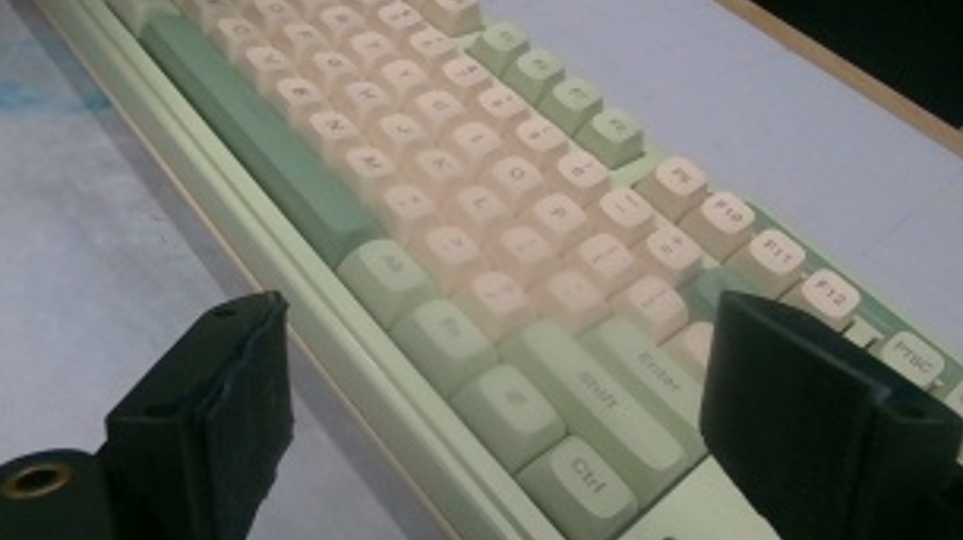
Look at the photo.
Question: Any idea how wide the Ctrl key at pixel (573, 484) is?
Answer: A grasp on the Ctrl key at pixel (573, 484) requires a jaw opening of about 2.1 cm.

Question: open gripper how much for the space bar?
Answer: Edge to edge, the space bar spans 1.7 cm.

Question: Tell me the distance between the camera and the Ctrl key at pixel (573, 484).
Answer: In this image, the depth of the Ctrl key at pixel (573, 484) is roughly 14.5 cm.

